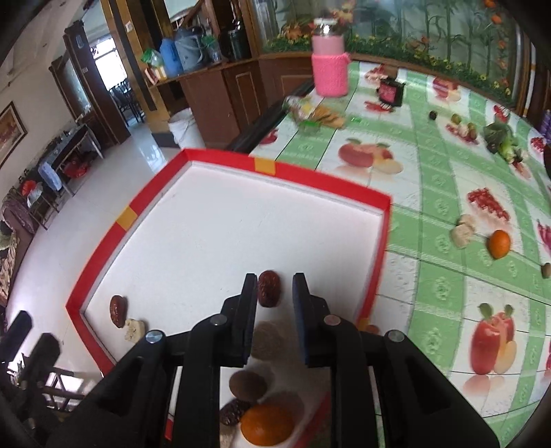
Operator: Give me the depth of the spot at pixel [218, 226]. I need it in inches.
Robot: about 8.2 in
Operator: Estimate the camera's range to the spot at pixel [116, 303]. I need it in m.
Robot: about 0.153 m
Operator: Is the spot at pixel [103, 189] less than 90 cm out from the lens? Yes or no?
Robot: no
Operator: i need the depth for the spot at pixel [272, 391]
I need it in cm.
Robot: about 11.8 cm
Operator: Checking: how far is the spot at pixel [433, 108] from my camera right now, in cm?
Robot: about 34.2 cm
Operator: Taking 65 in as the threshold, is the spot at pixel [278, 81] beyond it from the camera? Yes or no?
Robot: no
